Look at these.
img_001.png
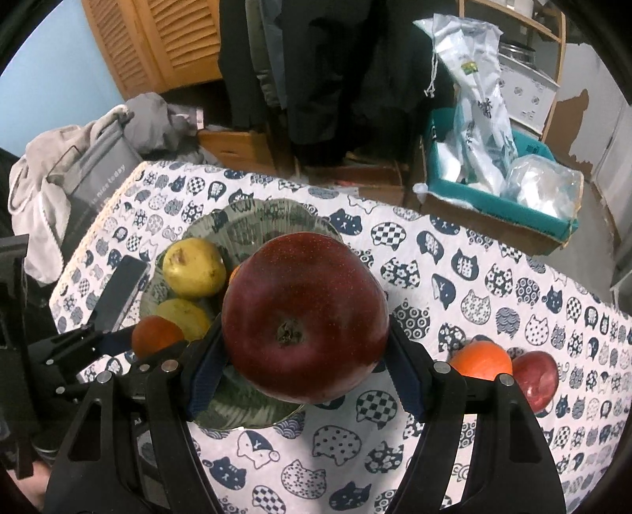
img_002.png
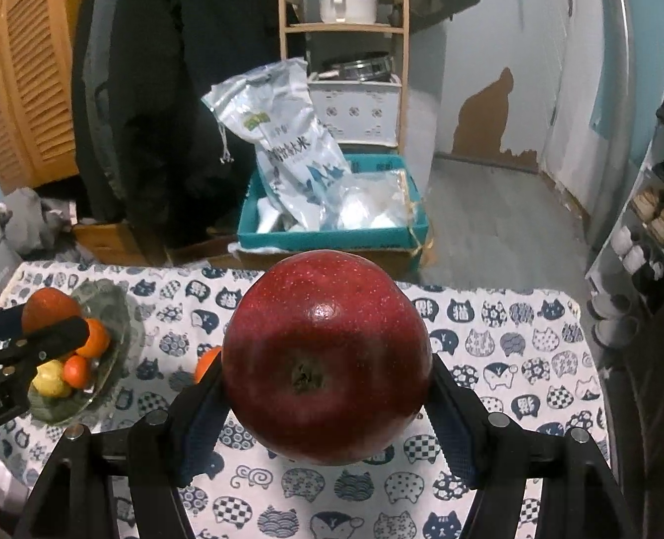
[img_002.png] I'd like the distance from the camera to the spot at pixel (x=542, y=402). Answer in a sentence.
Seen from the camera, the spot at pixel (x=542, y=402) lies at a depth of 280 millimetres.
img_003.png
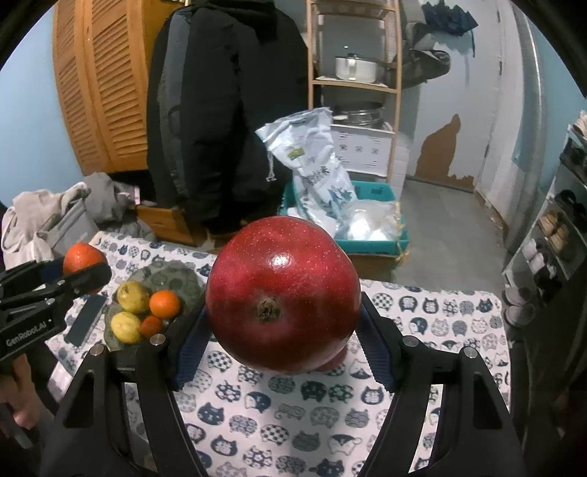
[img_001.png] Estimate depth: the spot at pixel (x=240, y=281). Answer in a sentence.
The z-distance from the camera to the spot at pixel (x=240, y=281) is 86 millimetres.
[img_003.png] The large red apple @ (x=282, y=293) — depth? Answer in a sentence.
Relative to the camera, the large red apple @ (x=282, y=293) sits at a depth of 71 millimetres.
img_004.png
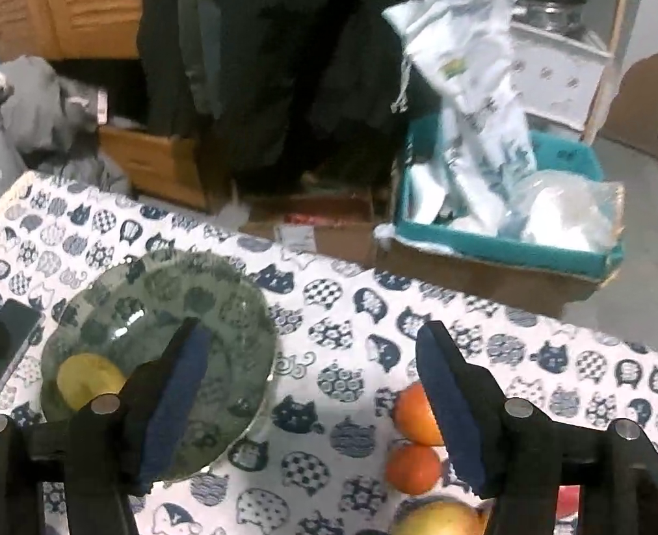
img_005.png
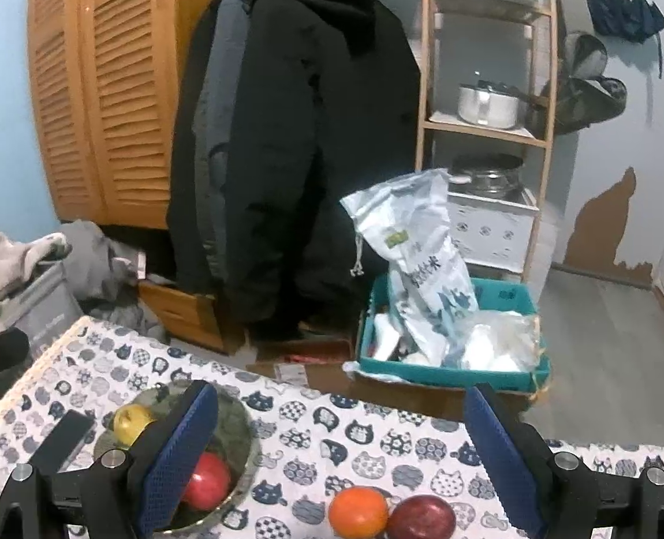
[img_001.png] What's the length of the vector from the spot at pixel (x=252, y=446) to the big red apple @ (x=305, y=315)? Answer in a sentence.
Going straight from the spot at pixel (x=252, y=446) to the big red apple @ (x=305, y=315) covers 204 millimetres.
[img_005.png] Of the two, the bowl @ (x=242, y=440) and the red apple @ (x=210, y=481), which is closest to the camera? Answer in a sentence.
Between the bowl @ (x=242, y=440) and the red apple @ (x=210, y=481), the one that comes first in depth is the red apple.
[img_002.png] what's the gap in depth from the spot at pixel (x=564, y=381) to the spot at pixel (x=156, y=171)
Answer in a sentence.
The depth gap between the spot at pixel (x=564, y=381) and the farther spot at pixel (x=156, y=171) is 274 millimetres.
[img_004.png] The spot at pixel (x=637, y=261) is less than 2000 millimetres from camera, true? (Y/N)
Y
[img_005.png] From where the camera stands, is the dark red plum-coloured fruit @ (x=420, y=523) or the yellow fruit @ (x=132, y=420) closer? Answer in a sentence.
Between the dark red plum-coloured fruit @ (x=420, y=523) and the yellow fruit @ (x=132, y=420), the one closer to the camera is the dark red plum-coloured fruit.
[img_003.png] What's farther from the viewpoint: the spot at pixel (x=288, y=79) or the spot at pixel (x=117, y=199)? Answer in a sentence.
Of the spot at pixel (x=288, y=79) and the spot at pixel (x=117, y=199), the one with the larger depth is the spot at pixel (x=117, y=199).
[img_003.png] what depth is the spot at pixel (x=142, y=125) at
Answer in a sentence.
From where the picture was taken, the spot at pixel (x=142, y=125) is about 640 millimetres away.
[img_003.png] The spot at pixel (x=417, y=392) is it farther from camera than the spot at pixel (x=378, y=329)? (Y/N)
N
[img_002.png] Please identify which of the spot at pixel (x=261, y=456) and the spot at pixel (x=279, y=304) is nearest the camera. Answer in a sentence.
Looking at the spot at pixel (x=261, y=456) and the spot at pixel (x=279, y=304), the camera sits closer to the spot at pixel (x=279, y=304).
